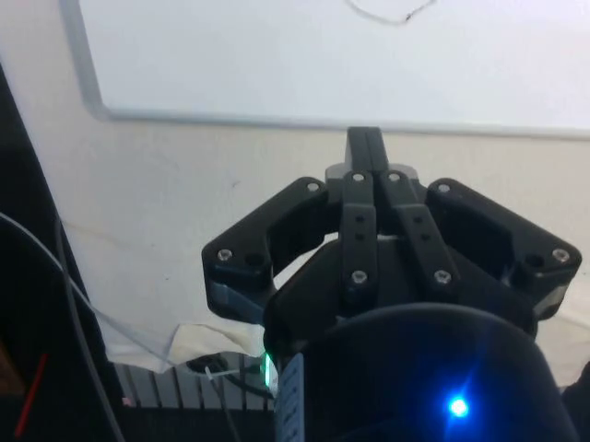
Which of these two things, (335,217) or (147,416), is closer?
(335,217)

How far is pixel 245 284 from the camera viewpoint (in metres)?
0.16

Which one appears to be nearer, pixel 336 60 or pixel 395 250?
pixel 395 250

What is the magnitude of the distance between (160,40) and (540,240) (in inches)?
18.02

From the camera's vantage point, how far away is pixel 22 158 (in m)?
0.66

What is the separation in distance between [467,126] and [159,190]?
0.36 m

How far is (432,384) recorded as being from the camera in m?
0.10

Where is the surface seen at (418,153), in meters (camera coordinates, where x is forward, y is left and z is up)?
(0.623, -0.135, 0.086)

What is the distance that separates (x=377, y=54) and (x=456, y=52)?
0.244 ft

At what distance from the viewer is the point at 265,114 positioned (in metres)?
0.59

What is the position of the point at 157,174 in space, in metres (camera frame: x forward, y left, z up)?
(0.656, 0.163, 0.066)

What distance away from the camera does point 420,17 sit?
510 millimetres

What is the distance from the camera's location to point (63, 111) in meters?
0.60

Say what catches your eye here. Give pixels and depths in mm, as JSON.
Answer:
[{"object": "cloth", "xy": [185, 212], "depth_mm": 700}]

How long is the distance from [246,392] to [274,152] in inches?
21.11

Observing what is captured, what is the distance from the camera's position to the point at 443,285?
133mm

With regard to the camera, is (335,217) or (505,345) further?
(335,217)

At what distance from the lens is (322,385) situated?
111 mm
